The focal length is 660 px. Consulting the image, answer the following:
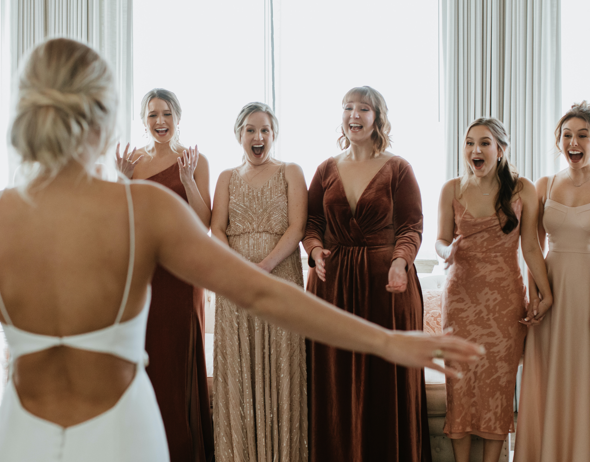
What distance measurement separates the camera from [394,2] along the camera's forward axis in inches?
183

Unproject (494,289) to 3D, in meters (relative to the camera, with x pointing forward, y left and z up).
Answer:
(2.81, -0.85, -0.25)

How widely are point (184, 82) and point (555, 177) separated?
2919 mm

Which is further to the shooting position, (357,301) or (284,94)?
(284,94)

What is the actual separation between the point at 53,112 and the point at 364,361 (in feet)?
6.81

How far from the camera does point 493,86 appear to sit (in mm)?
4408

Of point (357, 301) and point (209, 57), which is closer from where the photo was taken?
point (357, 301)

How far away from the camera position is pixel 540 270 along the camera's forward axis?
2791 millimetres

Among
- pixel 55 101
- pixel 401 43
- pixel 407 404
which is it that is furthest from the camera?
pixel 401 43

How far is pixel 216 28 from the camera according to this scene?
4.86m

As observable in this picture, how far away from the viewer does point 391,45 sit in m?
4.64

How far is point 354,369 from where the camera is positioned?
2.81 m

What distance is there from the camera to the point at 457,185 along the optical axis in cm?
297

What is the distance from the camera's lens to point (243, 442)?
9.39 ft

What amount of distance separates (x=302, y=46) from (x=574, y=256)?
2.71 m

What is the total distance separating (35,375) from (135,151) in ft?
7.35

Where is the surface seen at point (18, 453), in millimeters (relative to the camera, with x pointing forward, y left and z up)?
(1001, 423, -340)

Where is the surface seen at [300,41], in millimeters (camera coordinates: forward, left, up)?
(4761, -41, 1368)

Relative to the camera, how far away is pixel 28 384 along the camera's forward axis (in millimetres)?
1024

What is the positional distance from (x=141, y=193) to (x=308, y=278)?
205 cm

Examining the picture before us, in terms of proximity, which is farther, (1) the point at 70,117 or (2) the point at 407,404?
(2) the point at 407,404

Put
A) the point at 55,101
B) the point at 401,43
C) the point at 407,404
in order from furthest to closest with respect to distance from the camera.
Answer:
the point at 401,43 → the point at 407,404 → the point at 55,101

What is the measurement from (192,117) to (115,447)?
4050 millimetres
